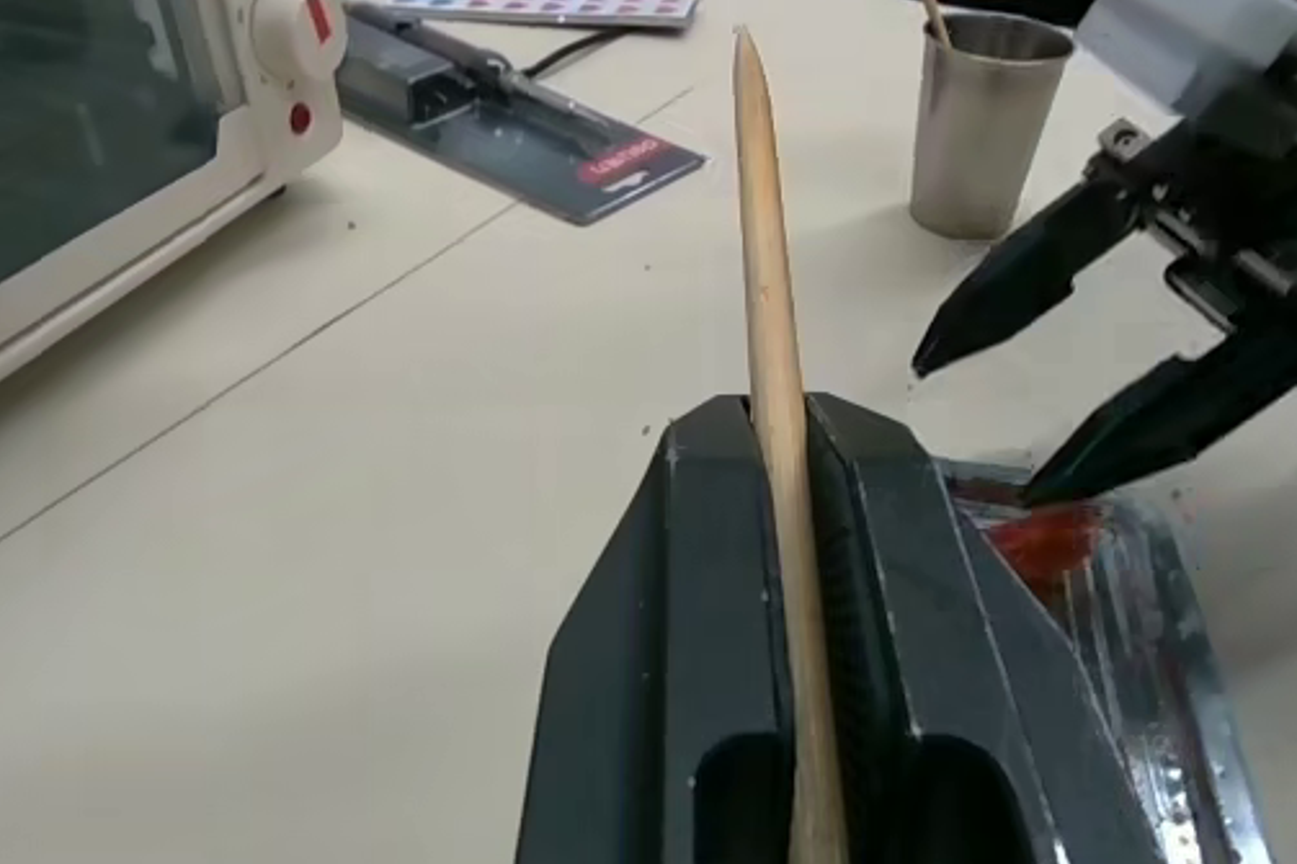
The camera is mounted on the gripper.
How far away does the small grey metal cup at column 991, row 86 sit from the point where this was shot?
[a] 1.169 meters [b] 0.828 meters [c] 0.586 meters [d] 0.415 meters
d
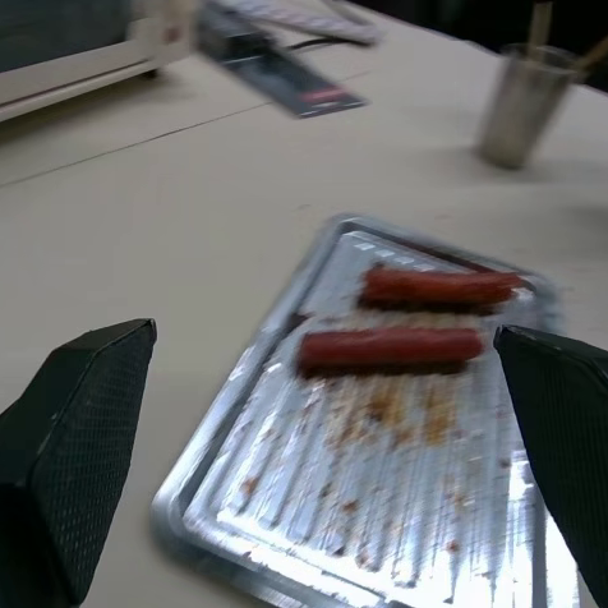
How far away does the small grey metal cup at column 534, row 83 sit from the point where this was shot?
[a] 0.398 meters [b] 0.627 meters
a
